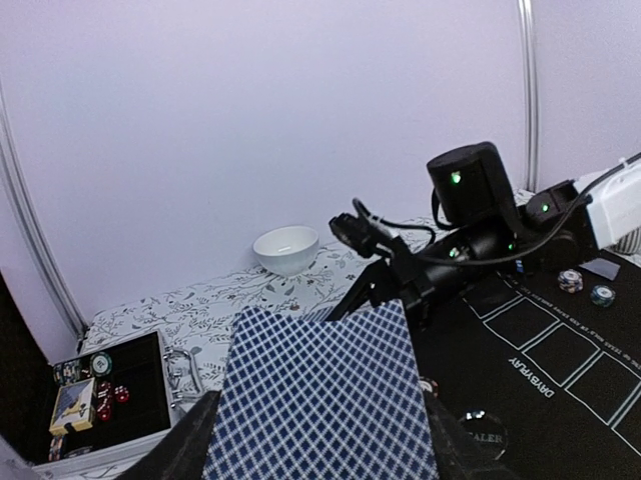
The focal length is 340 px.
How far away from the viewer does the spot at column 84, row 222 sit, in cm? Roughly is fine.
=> About 53 cm
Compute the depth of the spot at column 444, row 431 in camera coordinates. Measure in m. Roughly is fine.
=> About 0.07 m
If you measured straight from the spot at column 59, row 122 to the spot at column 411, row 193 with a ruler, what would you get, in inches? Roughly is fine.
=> About 29 in
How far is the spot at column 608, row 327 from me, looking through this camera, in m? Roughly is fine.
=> About 0.34 m
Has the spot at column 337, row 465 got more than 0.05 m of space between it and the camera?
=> Yes
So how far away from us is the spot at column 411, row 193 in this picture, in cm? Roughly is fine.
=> About 74 cm
